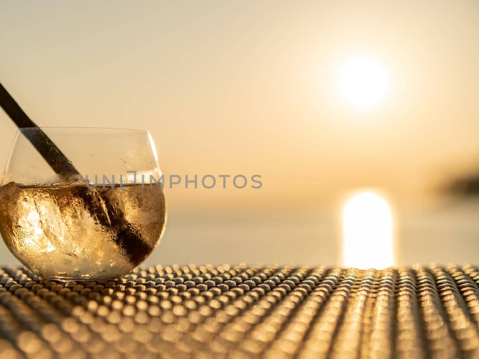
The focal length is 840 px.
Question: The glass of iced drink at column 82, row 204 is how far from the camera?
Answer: ~46.3cm.

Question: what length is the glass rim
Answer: ~7.3cm.

